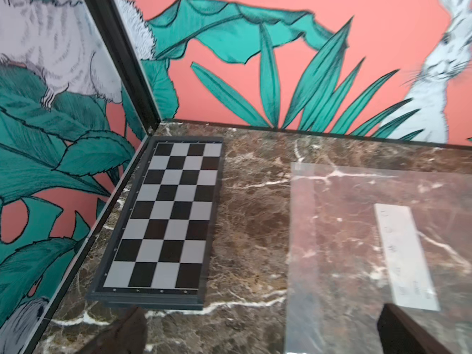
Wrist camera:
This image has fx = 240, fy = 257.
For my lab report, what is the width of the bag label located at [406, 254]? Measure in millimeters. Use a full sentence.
The span of the bag label located at [406, 254] from edge to edge is 58 mm.
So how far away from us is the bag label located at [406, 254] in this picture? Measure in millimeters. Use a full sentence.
The image puts the bag label located at [406, 254] at a depth of 332 mm.
